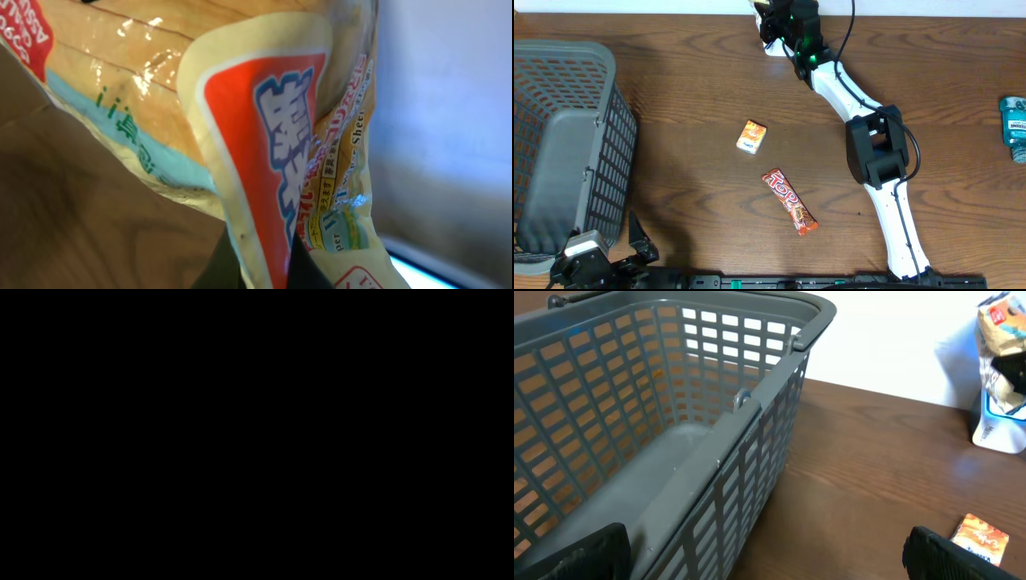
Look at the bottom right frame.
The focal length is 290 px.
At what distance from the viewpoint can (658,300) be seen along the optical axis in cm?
43.1

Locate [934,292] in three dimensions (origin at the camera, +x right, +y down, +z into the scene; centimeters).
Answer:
(31.7, -27.7, 57.0)

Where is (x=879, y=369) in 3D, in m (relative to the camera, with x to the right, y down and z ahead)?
(0.259, -0.154, 0.694)

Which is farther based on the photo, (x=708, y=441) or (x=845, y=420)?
(x=845, y=420)

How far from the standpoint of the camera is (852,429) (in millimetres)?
604

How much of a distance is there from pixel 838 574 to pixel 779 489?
0.15 metres

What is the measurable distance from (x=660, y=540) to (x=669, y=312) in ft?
1.42

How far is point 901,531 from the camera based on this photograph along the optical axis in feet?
1.39

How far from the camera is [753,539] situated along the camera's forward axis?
0.41 meters

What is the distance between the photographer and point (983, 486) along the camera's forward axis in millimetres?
494

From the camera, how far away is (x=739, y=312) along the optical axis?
408 millimetres

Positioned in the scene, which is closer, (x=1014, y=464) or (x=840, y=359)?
(x=1014, y=464)

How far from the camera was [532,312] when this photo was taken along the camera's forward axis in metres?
0.30

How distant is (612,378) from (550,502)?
17.6cm

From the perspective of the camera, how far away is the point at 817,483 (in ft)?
1.60

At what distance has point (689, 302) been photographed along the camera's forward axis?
0.43 metres

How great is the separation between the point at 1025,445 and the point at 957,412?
15.1 centimetres

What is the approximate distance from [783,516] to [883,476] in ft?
0.64

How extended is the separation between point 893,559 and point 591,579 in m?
0.40

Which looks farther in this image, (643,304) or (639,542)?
(643,304)

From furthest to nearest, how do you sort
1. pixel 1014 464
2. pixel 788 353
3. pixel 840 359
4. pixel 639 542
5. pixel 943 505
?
pixel 840 359
pixel 1014 464
pixel 943 505
pixel 788 353
pixel 639 542

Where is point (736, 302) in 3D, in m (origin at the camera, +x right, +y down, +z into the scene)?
(-0.047, -0.184, 0.403)

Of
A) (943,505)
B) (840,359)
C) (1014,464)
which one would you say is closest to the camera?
(943,505)
